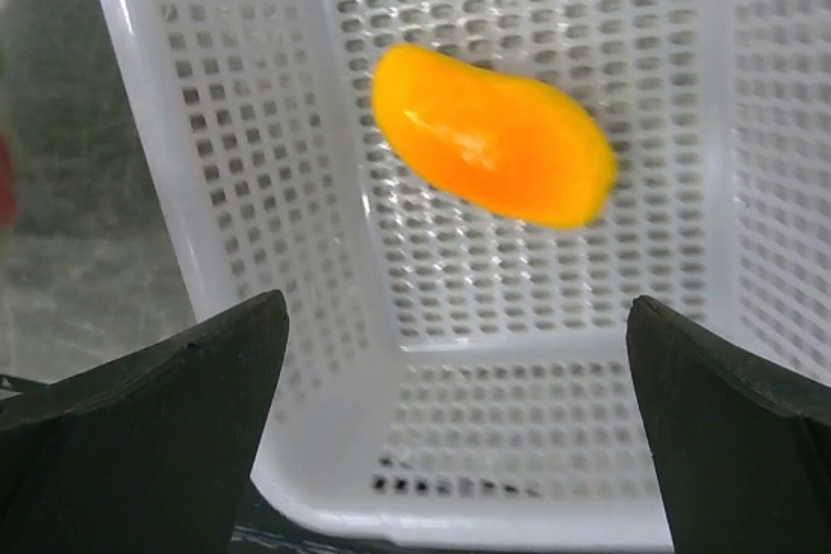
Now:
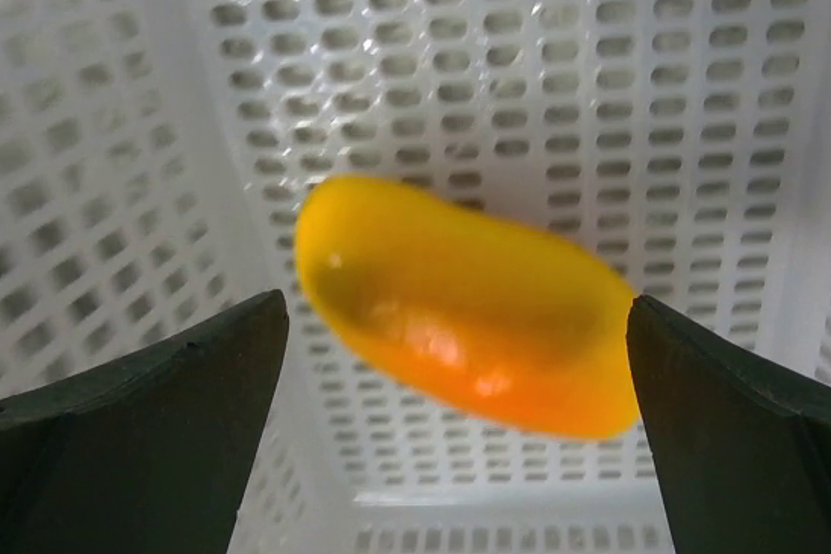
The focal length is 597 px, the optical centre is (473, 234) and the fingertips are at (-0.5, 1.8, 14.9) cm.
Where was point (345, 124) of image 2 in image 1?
[402, 11]
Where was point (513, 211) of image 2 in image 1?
[512, 69]
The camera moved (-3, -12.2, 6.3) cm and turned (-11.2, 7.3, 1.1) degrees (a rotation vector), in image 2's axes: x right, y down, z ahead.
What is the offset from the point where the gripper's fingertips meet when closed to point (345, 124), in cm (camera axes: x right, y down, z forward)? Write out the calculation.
Match in image 1: (402, 11)
Lens distortion: small
Corrected for the turn = (402, 11) rotated by (11.2, -7.3, -1.1) degrees = (305, -140)
Parallax in y = -140 − 124 = -264 px
Pixels from centre = -140 − 234 = -374 px
Depth = (focal length × move down − pixels from centre × move ahead) / parallax = (597 × (-12.2) − (-374) × 6.3) / (-264) = (-7283.4 − (-2356.2)) / (-264) = -4927.2 / (-264) = 18.7 cm
Right of the camera = (x − centre x) × depth / focal length = (345 − 473) × 18.7 / 597 = -4.0 cm
Down from the camera = (y − centre y) × depth / focal length = (124 − 234) × 18.7 / 597 = -3.4 cm
Offset = (right, down, depth) − fingertips = (-4.0, -3.4, 18.7) − (-0.5, 1.8, 14.9) = (-3.5, -5.2, 3.8) cm
Would closing now pinch that exact spot? no
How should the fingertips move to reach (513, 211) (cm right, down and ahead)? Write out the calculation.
Match in image 1: (512, 69)
Lens distortion: small
Corrected for the turn = (512, 69) rotated by (11.2, -7.3, -1.1) degrees = (431, -66)
Parallax in y = -66 − 211 = -277 px
Pixels from centre = -66 − 234 = -300 px
Depth = (focal length × move down − pixels from centre × move ahead) / parallax = (597 × (-12.2) − (-300) × 6.3) / (-277) = (-7283.4 − (-1890)) / (-277) = -5393.4 / (-277) = 19.5 cm
Right of the camera = (x − centre x) × depth / focal length = (513 − 473) × 19.5 / 597 = 1.3 cm
Down from the camera = (y − centre y) × depth / focal length = (211 − 234) × 19.5 / 597 = -0.8 cm
Offset = (right, down, depth) − fingertips = (1.3, -0.8, 19.5) − (-0.5, 1.8, 14.9) = (1.8, -2.6, 4.6) cm
Would closing now pinch that exact spot? no
